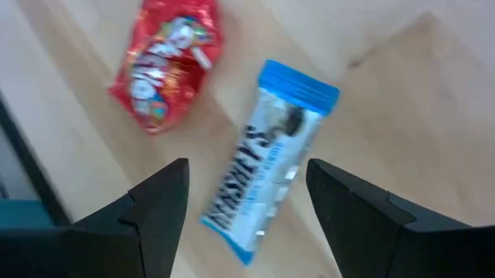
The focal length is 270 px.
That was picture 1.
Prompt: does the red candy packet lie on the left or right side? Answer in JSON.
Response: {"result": "left"}

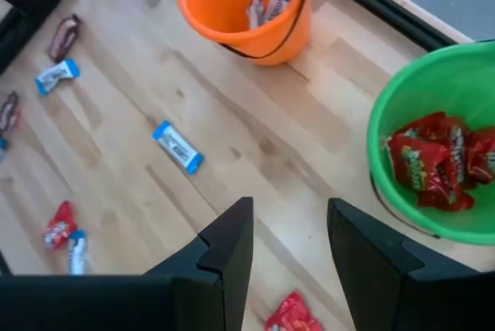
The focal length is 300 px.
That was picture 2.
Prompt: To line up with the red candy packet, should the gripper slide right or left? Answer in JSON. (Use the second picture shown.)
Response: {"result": "right"}

